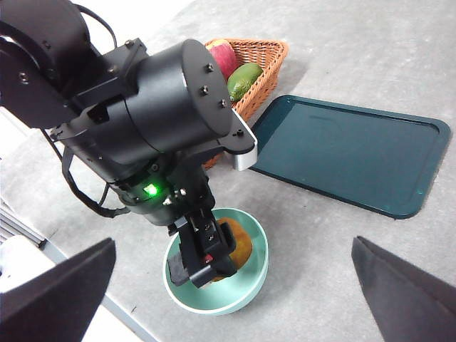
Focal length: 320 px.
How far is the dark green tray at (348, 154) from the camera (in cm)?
46.5
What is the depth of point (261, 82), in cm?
51.0
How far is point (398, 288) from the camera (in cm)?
9.3
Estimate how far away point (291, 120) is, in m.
0.518
